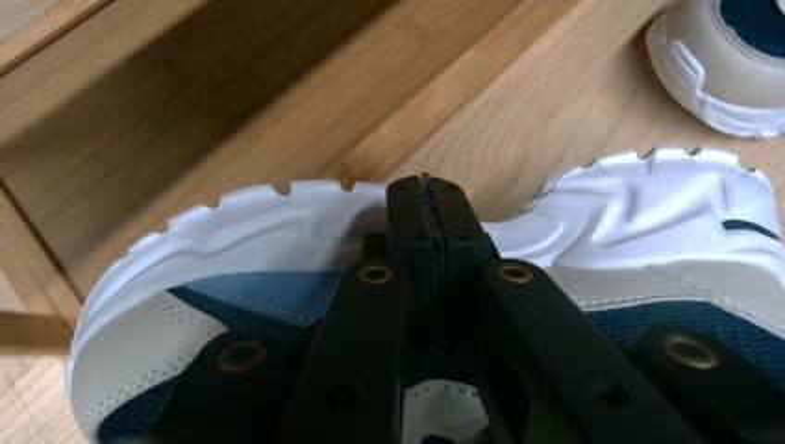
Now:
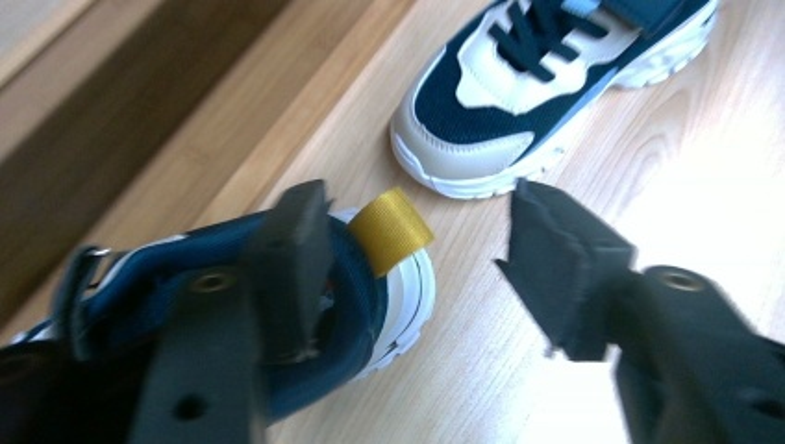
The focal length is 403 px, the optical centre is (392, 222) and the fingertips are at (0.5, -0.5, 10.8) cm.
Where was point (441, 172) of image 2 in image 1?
[726, 90]
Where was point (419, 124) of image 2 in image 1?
[726, 27]
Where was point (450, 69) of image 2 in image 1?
out of view
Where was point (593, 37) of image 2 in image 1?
out of view
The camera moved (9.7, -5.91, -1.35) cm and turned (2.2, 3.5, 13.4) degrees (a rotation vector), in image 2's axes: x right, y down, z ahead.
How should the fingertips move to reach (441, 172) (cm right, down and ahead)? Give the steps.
Same point in image 1: (726, 90)
Lens distortion: small
Without the rotation = (726, 90) rotated by (-2.2, -3.5, -13.4) degrees = (647, 46)
Disparity in x = 647 - 441 = 206 px
Pixels from centre = 647 - 392 = 255 px
Depth = (focal length * move right - pixels from centre * move ahead) / disparity = (403 * 9.7 - 255 * (-1.35)) / 206 = (3909.1 - (-344.25)) / 206 = 4253.35 / 206 = 20.6 cm
Right of the camera = (x - centre x) * depth / focal length = (441 - 392) * 20.6 / 403 = 2.5 cm
Down from the camera = (y - centre y) * depth / focal length = (172 - 222) * 20.6 / 403 = -2.6 cm
From the fingertips = (right, down, depth) - fingertips = (2.5, -2.6, 20.6) - (0.5, -0.5, 10.8) = (2.0, -2.1, 9.8) cm
Between the fingers? no
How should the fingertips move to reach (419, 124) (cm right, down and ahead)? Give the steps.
Same point in image 1: (726, 27)
Lens distortion: small
Without the rotation = (726, 27) rotated by (-2.2, -3.5, -13.4) degrees = (632, -11)
Disparity in x = 632 - 419 = 213 px
Pixels from centre = 632 - 392 = 240 px
Depth = (focal length * move right - pixels from centre * move ahead) / disparity = (403 * 9.7 - 240 * (-1.35)) / 213 = (3909.1 - (-324)) / 213 = 4233.1 / 213 = 19.9 cm
Right of the camera = (x - centre x) * depth / focal length = (419 - 392) * 19.9 / 403 = 1.3 cm
Down from the camera = (y - centre y) * depth / focal length = (124 - 222) * 19.9 / 403 = -4.8 cm
From the fingertips = (right, down, depth) - fingertips = (1.3, -4.8, 19.9) - (0.5, -0.5, 10.8) = (0.8, -4.3, 9.1) cm
Between the fingers? no
